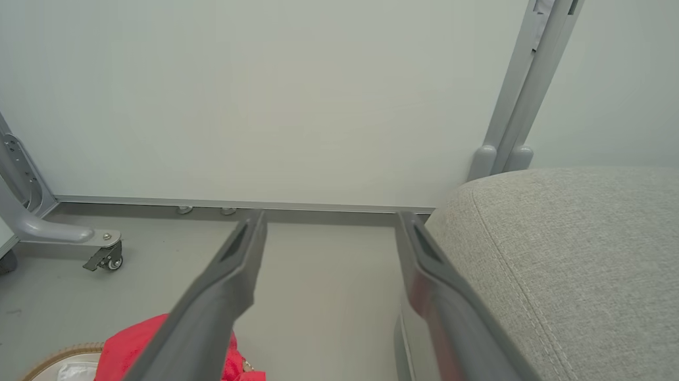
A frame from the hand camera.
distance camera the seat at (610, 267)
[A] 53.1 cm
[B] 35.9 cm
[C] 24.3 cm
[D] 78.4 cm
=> C
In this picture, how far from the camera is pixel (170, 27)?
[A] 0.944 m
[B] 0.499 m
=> B
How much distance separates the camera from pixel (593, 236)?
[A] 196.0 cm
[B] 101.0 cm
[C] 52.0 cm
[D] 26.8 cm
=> D
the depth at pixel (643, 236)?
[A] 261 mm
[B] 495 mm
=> A
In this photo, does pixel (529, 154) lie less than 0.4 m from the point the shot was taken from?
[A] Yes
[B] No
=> B
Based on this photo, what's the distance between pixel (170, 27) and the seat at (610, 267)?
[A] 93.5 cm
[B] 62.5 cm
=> B
